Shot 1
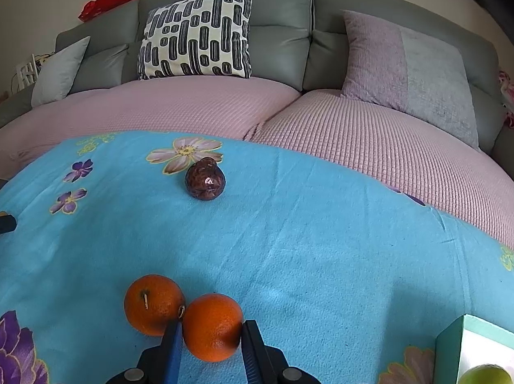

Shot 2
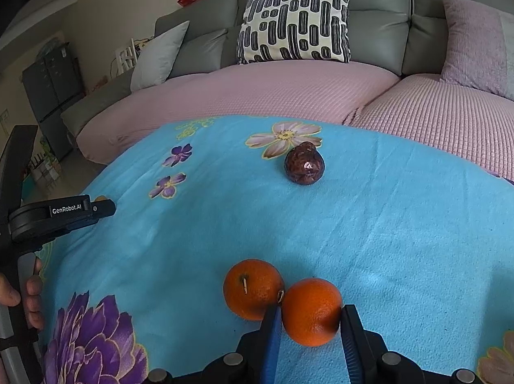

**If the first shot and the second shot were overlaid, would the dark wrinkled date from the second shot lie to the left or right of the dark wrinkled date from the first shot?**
Right.

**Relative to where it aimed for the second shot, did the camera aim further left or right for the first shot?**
Right.

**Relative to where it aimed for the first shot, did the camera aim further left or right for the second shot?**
Left.

